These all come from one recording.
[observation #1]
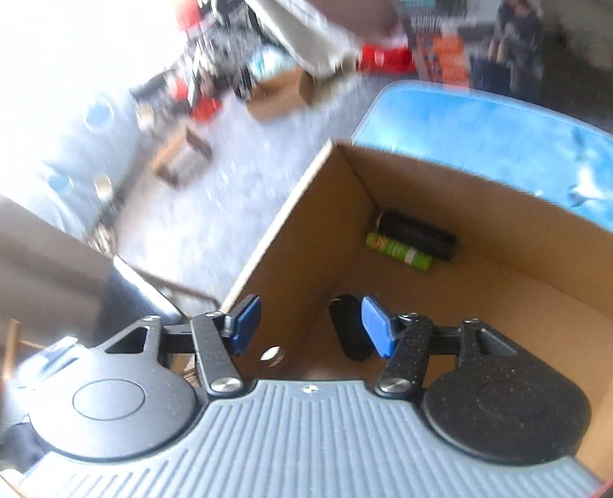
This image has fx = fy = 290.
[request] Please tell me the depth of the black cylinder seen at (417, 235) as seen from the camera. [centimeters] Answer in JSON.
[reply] {"value_cm": 30.0}
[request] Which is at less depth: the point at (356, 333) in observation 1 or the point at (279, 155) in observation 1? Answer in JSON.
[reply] {"value": "point at (356, 333) in observation 1"}
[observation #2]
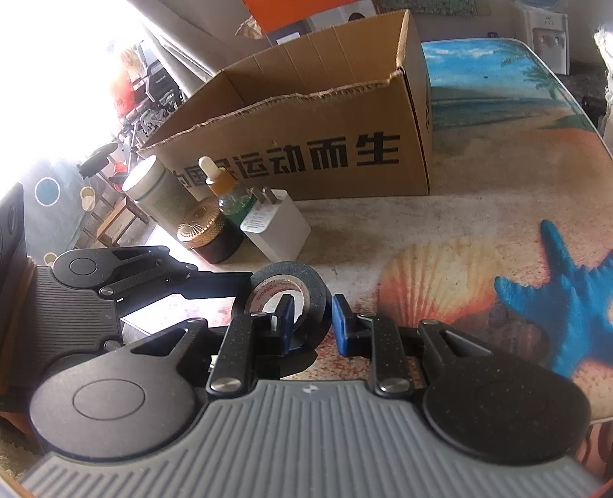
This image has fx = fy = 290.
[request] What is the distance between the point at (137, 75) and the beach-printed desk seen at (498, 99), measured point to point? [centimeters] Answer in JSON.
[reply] {"value_cm": 239.8}
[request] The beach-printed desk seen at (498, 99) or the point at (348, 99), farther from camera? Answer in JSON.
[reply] {"value": "beach-printed desk seen at (498, 99)"}
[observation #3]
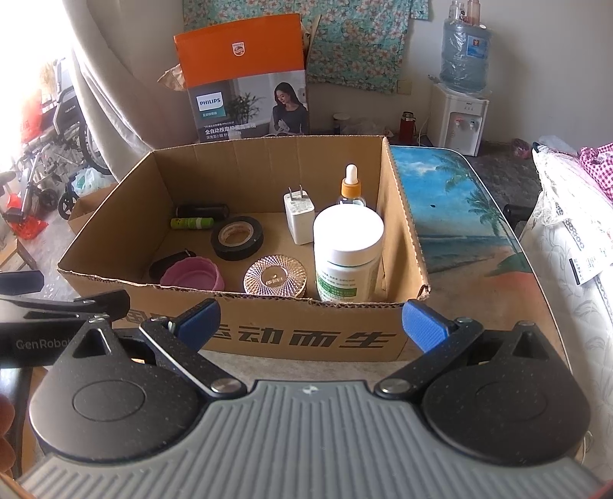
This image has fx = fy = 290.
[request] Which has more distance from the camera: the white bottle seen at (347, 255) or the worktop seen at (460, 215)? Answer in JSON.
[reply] {"value": "worktop"}
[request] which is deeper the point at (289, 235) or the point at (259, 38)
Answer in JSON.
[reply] {"value": "point at (259, 38)"}
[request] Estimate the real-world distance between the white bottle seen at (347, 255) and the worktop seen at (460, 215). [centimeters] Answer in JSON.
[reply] {"value_cm": 26.8}
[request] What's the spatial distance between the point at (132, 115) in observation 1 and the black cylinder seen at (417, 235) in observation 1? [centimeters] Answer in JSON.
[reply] {"value_cm": 218.3}
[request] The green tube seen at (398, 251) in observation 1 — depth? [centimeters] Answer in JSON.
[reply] {"value_cm": 32.0}
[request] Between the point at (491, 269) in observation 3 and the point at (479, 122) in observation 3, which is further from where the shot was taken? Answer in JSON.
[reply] {"value": "point at (479, 122) in observation 3"}
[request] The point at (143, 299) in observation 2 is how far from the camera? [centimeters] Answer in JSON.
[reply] {"value_cm": 14.6}
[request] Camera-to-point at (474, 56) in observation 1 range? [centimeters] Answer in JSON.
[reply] {"value_cm": 63.8}
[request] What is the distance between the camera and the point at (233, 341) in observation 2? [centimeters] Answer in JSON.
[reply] {"value_cm": 7.8}
